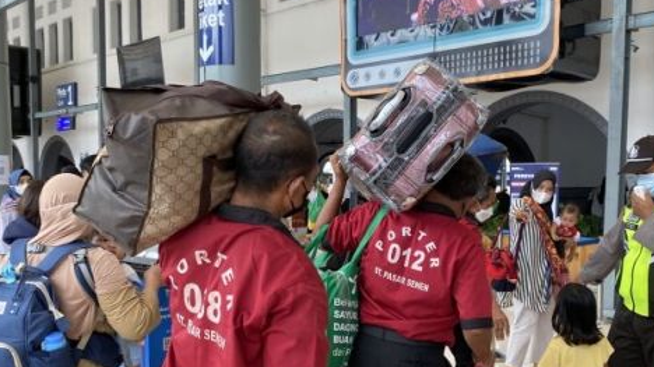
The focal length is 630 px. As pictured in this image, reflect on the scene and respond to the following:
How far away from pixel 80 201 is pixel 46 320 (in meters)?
0.70

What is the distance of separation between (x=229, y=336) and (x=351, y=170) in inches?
28.6

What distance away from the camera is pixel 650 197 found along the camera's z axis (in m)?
2.28

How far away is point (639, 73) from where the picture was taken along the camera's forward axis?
6.49 m

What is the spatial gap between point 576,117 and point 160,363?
11.0 m

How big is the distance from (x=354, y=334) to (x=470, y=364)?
2.95 feet

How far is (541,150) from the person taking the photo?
1230 centimetres

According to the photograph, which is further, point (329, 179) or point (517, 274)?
point (329, 179)

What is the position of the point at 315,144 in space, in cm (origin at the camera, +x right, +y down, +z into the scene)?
(-2, -7, 119)

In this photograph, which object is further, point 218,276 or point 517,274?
point 517,274

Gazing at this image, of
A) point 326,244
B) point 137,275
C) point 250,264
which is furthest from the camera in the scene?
point 137,275

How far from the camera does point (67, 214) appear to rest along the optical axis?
76.7 inches

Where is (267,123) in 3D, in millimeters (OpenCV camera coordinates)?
(-108, -110, 1163)

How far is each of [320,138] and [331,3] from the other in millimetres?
5001

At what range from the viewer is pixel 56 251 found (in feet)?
6.30

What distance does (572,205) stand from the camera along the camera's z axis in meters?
5.09

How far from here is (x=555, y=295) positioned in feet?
12.5

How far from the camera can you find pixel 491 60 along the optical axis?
6.30m

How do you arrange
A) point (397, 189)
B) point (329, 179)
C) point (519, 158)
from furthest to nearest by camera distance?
point (519, 158), point (329, 179), point (397, 189)

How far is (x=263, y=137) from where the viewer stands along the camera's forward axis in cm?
115

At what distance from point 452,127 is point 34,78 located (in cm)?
1556

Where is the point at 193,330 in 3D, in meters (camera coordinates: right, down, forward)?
(-0.26, 0.28, 1.24)

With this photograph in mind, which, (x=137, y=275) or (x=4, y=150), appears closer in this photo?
(x=137, y=275)
